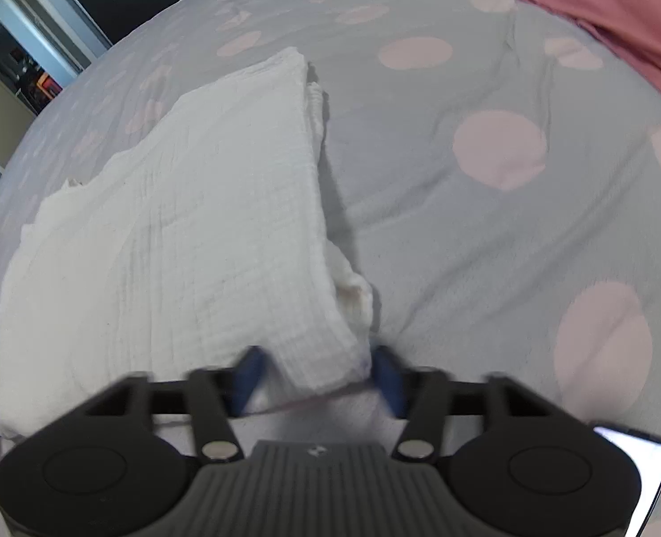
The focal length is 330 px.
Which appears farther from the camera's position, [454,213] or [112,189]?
[112,189]

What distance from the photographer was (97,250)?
239mm

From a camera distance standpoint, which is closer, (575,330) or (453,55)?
(575,330)

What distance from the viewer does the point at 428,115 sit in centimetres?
21.0

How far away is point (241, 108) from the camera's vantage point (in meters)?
0.258

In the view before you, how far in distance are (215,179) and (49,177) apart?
48.1 cm

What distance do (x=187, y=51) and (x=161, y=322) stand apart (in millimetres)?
494

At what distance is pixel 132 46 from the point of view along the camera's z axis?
0.676 meters

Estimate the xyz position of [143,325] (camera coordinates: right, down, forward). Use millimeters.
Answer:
(-108, 32, 171)

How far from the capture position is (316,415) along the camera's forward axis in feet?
0.487

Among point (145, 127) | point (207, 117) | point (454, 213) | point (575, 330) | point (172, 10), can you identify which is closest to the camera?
point (575, 330)

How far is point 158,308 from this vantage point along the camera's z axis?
172 millimetres

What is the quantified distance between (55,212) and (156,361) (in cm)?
33.5

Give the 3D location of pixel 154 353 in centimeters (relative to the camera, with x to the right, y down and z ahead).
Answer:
(-9.5, 4.6, 16.0)

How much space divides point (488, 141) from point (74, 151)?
0.597m

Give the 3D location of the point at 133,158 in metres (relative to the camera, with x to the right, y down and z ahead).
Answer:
(-0.186, -0.106, 0.269)

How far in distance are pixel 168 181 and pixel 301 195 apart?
0.131 meters

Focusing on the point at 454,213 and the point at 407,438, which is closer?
the point at 407,438

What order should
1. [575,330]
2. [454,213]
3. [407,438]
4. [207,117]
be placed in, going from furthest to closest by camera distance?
[207,117], [454,213], [575,330], [407,438]

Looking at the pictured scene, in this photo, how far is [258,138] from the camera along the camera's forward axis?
0.227 meters

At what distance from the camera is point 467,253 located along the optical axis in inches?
6.32

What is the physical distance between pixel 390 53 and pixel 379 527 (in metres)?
0.327

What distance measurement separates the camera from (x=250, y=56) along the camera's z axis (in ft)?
1.120
